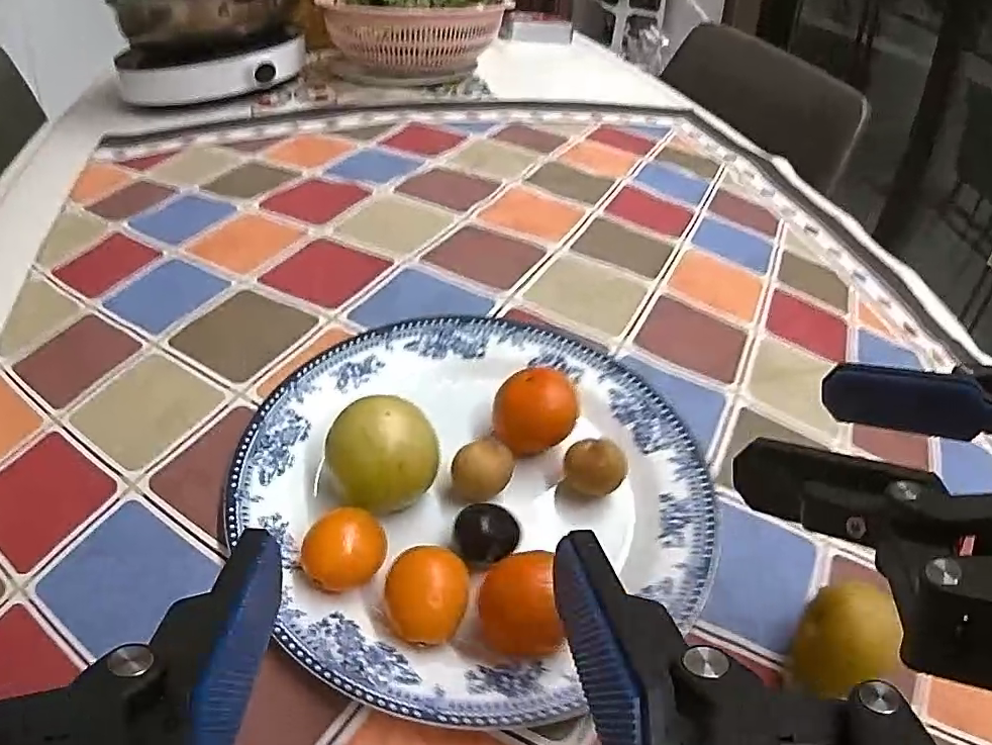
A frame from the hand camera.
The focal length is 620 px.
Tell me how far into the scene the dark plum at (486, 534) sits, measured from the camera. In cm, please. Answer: The camera is 23.5 cm from the dark plum at (486, 534).
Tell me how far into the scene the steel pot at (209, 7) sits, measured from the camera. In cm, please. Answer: The camera is 57.1 cm from the steel pot at (209, 7).
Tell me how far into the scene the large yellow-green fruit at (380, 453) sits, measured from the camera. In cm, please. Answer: The camera is 24.5 cm from the large yellow-green fruit at (380, 453).
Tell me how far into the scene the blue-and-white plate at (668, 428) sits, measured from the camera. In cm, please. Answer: The camera is 29.0 cm from the blue-and-white plate at (668, 428).
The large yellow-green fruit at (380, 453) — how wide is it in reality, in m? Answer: Approximately 0.045 m.
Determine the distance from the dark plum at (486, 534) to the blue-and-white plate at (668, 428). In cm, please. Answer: Just about 11.8 cm.
